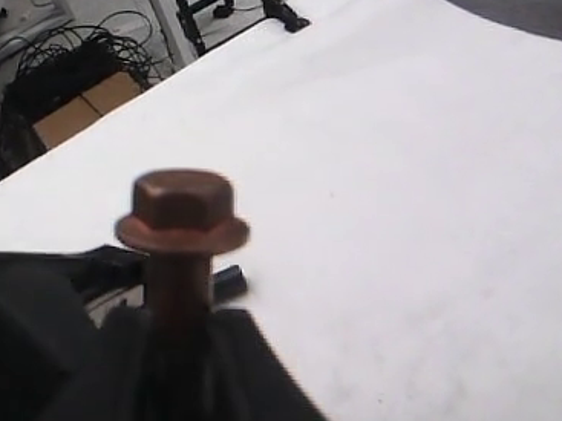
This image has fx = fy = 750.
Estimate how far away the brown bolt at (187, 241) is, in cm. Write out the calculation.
Physical size ≈ 2.1 cm
Edge pixels: (158, 171), (212, 301)
Size in the image = √((212 - 158)² + (301 - 171)²) = 141 px
Distance from the camera = focal length × physical size / size in the image = 750 × 2.1 / 141 = 11.2 cm
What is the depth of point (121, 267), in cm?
21.6
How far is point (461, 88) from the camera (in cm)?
56.6
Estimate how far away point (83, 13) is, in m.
2.905
